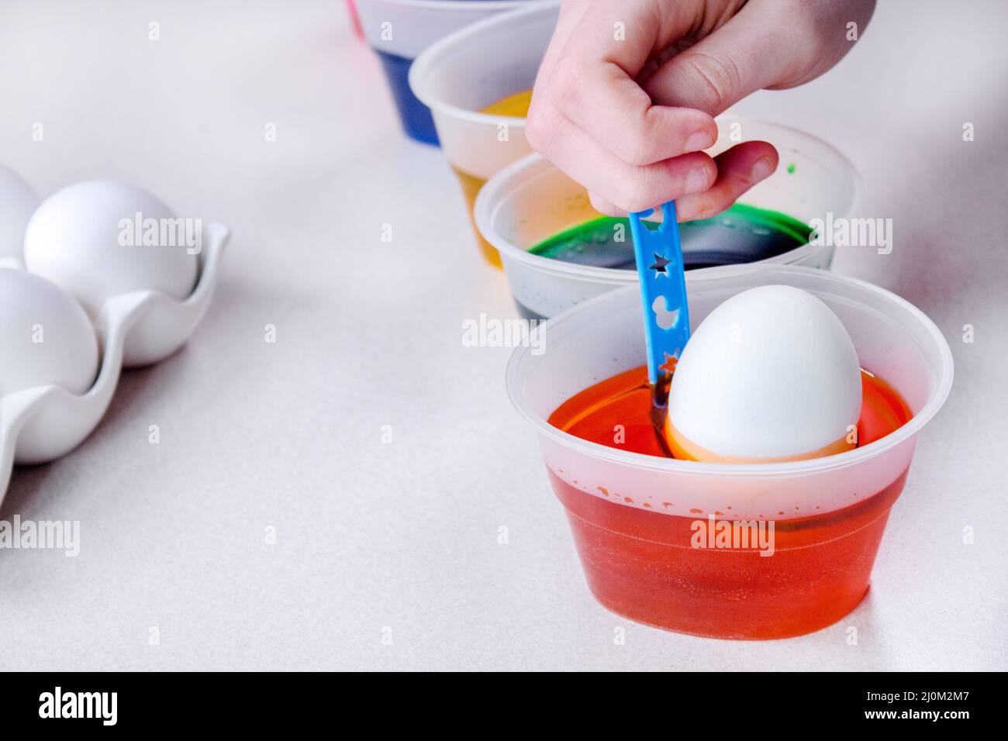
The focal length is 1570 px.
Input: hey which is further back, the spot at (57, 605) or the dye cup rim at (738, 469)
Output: spot at (57, 605)
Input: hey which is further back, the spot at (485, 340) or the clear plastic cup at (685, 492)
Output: spot at (485, 340)
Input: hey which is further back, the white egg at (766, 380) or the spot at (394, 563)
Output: spot at (394, 563)
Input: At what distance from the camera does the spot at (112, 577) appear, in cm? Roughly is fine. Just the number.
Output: 43
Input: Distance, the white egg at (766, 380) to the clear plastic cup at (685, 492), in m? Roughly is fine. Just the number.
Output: 0.03
